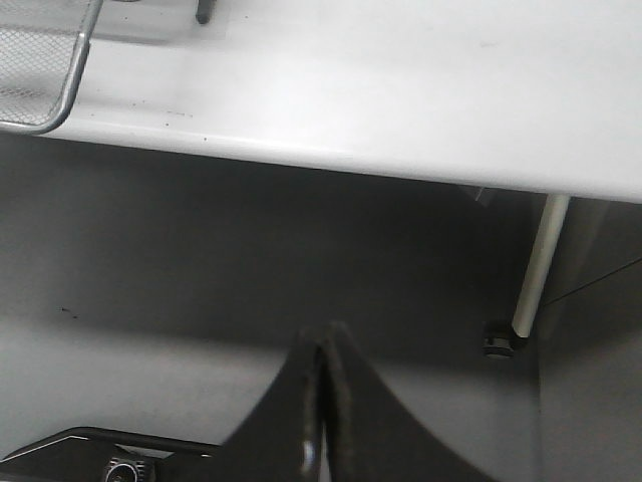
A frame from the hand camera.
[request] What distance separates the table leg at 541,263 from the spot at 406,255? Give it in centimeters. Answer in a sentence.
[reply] The table leg at 541,263 and the spot at 406,255 are 32.4 centimeters apart.
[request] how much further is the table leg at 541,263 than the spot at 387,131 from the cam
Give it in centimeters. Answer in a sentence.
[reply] The camera's distance to the table leg at 541,263 is greater than its distance to the spot at 387,131 by 44.2 centimeters.
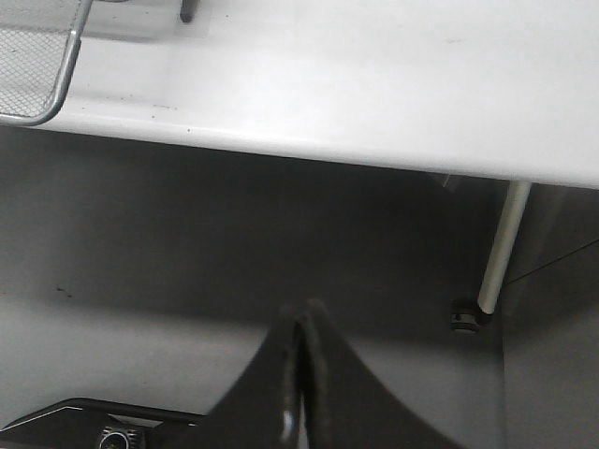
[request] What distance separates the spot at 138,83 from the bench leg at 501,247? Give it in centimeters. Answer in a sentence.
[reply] The spot at 138,83 and the bench leg at 501,247 are 63.9 centimeters apart.
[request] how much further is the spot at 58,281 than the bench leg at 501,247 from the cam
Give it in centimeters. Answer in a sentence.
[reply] The camera's distance to the spot at 58,281 is greater than its distance to the bench leg at 501,247 by 25.5 centimeters.
